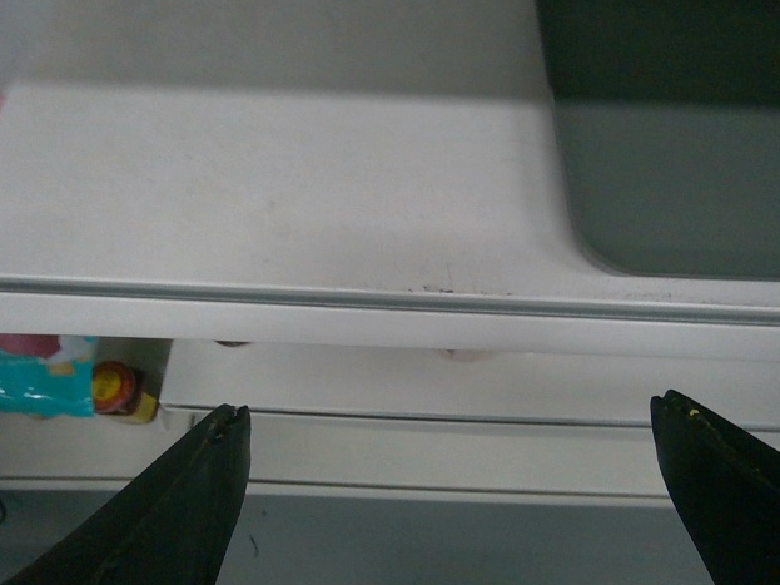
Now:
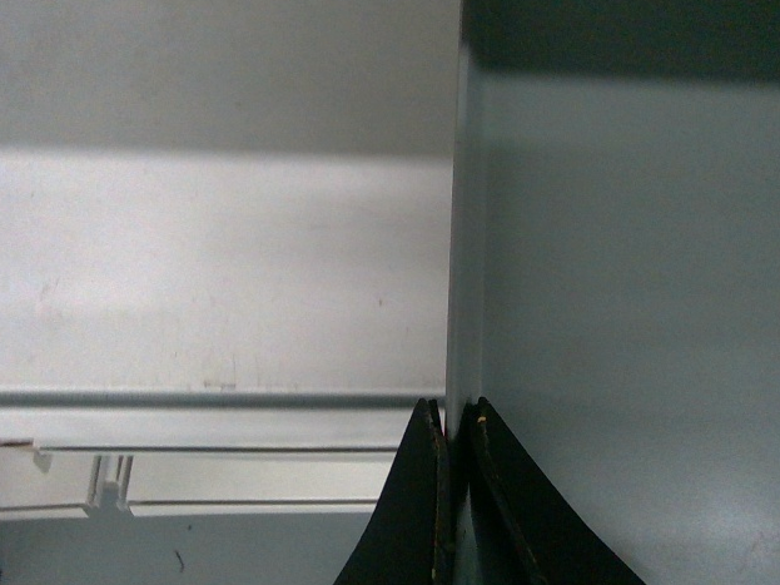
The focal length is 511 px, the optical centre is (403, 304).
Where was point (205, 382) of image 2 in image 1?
[425, 287]
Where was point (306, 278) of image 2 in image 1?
[506, 202]
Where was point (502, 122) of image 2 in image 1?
out of view
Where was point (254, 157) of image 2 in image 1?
[444, 101]
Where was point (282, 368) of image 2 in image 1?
[493, 278]
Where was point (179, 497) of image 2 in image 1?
[268, 476]
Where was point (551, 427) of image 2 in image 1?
out of view
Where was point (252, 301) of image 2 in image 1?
[459, 220]
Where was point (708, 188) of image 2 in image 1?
out of view
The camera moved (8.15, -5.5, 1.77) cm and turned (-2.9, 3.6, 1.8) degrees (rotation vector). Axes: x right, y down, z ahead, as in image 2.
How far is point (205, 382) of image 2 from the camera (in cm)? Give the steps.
Same point in image 1: (425, 287)
Lens distortion: small
With the camera's turn undone = (425, 287) rotated by (2.9, -3.6, -1.8) degrees = (392, 261)
Shift in x = 392 − 205 = 187 px
Pixels from centre = 392 − 403 = -11 px
Depth = (focal length × move right − pixels from centre × move ahead) ÷ shift = (511 × 8.15 − (-11) × 1.77) ÷ 187 = (4164.65 − (-19.47)) ÷ 187 = 4184.12 ÷ 187 = 22.4 cm
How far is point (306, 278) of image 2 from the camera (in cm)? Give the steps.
Same point in image 1: (506, 202)
Lens distortion: small
With the camera's turn undone = (506, 202) rotated by (2.9, -3.6, -1.8) degrees = (470, 173)
Shift in x = 470 − 306 = 164 px
Pixels from centre = 470 − 403 = 67 px
Depth = (focal length × move right − pixels from centre × move ahead) ÷ shift = (511 × 8.15 − 67 × 1.77) ÷ 164 = (4164.65 − 118.59) ÷ 164 = 4046.06 ÷ 164 = 24.7 cm
